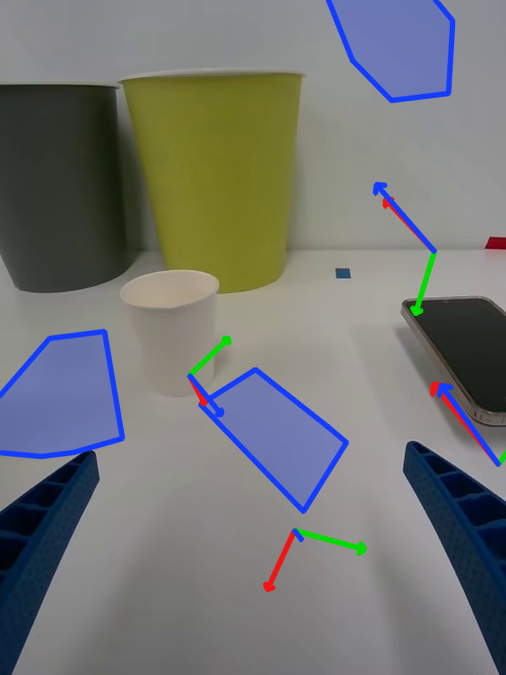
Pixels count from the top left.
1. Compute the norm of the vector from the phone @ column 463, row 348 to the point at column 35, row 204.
0.460m
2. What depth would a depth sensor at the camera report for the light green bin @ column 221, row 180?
0.434m
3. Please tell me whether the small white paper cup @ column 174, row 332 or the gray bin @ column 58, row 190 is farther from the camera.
the gray bin
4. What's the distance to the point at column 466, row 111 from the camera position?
0.527m
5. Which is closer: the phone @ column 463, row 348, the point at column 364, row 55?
the phone @ column 463, row 348
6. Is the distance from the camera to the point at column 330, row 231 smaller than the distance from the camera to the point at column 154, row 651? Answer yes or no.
no
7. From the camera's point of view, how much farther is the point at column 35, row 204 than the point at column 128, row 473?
0.208m
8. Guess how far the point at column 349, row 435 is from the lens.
0.280m
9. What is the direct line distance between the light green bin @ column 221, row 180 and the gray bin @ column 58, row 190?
0.189m
